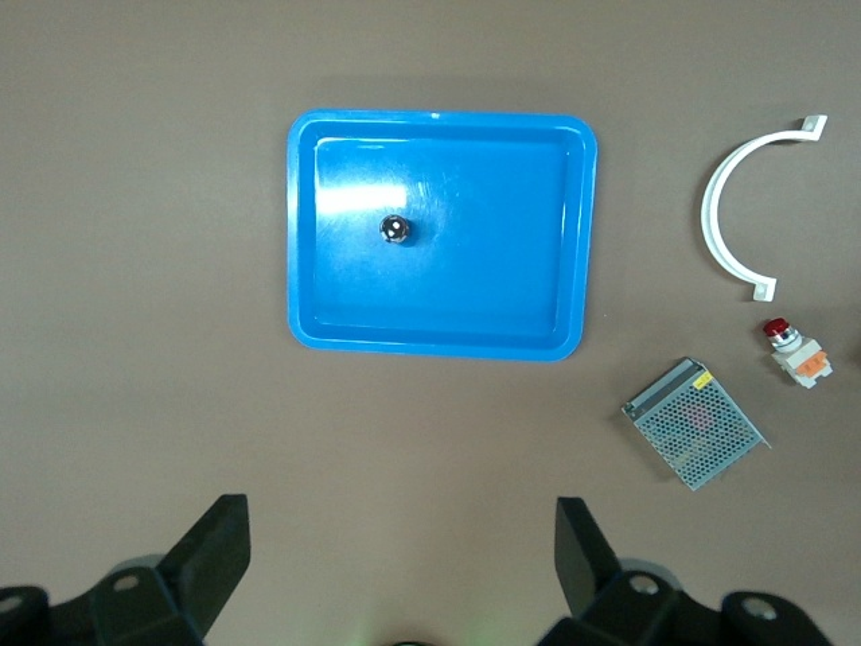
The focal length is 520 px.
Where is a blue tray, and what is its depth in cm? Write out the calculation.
Position in the image: (491, 191)
Opposite edges: (287, 231), (589, 238)
Span in pixels = sqrt((589 - 287)**2 + (238 - 231)**2) = 302 px
Physical span ~ 33.2 cm
Depth = focal length * physical span / span in pixels = 520 * 33.2 / 302 = 57.2 cm
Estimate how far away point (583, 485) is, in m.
0.64
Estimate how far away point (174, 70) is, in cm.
58.5
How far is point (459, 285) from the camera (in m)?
0.61
